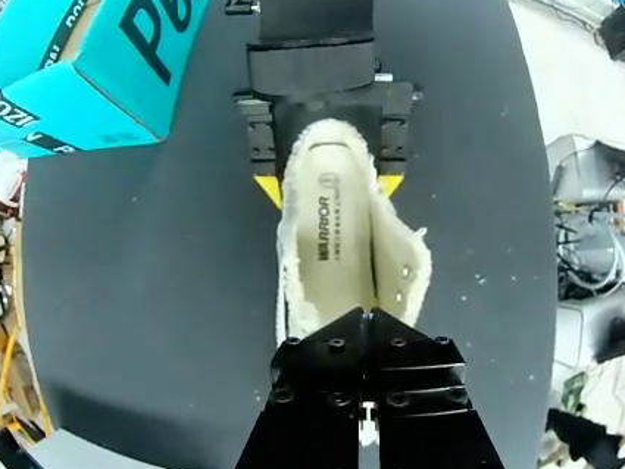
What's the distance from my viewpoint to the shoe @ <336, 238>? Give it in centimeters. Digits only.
24.9
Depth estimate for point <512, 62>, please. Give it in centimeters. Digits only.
28.7
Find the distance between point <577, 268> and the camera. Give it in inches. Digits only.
30.2
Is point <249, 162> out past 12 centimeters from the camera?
Yes.
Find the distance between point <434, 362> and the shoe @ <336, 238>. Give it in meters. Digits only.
0.176
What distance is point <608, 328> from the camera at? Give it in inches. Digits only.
25.8
